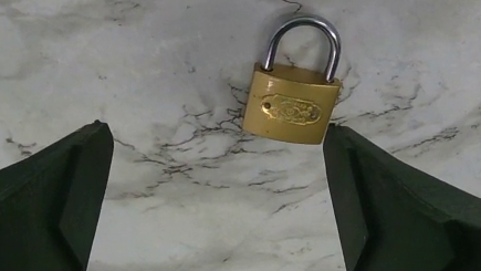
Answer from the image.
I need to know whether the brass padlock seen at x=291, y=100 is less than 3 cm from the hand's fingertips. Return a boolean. false
